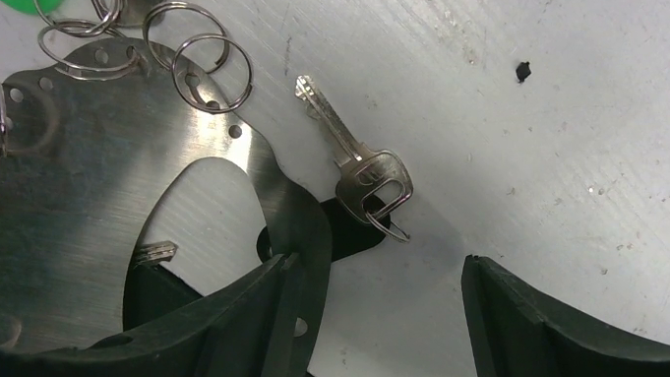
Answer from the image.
Q1. Verify: TCP axis passes within 5 centimetres of the silver key at (355, 161).
A1. Yes.

Q2. What lateral correction lines the TCP up with the metal plate at (101, 142)? I need it in cm. A rough figure will do. Don't use digits.
A2. Left nine centimetres.

Q3. Is the silver key at (355, 161) beyond where the jaws end up after a 1 centimetre advance along their pointing direction?
A3. Yes.

